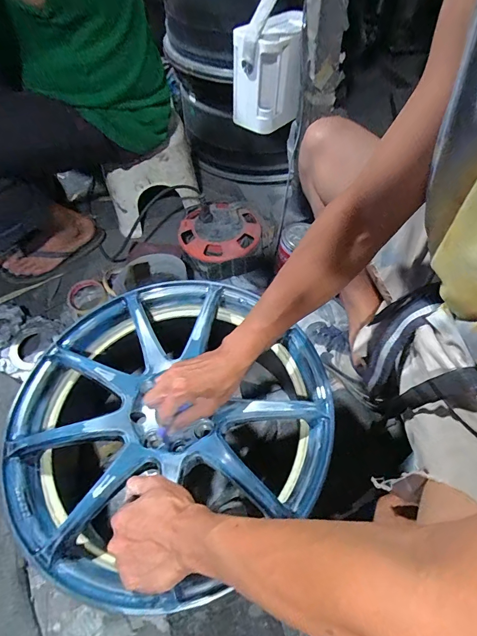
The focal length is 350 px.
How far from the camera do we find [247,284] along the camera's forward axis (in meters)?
0.837

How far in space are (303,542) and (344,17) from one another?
2.433 ft

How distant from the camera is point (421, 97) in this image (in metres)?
0.273

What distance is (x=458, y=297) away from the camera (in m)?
0.306

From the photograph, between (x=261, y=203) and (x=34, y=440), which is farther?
(x=261, y=203)

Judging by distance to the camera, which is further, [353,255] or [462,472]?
[353,255]

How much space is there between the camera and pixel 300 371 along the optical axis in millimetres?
525

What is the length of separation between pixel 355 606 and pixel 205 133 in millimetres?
1097

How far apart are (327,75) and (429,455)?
0.651m

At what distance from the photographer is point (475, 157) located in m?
0.256

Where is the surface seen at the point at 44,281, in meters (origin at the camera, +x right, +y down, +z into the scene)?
(-0.475, -0.090, 0.873)

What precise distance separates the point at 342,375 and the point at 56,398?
1.616 ft

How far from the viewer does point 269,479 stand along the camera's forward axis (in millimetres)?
605

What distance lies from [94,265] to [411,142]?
2.603 ft

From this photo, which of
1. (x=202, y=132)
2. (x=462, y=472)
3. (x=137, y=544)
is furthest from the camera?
(x=202, y=132)

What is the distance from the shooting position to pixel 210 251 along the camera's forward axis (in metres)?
0.819

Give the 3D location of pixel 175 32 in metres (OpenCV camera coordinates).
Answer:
(-0.153, -0.693, 0.832)

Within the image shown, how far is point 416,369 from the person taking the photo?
0.427m

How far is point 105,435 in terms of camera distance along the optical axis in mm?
479

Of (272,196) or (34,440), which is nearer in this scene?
(34,440)

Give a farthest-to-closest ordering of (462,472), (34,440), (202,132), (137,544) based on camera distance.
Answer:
(202,132)
(34,440)
(137,544)
(462,472)

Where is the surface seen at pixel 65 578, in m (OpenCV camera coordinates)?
(-0.180, 0.274, 0.381)

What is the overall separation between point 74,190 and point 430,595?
1.213 meters
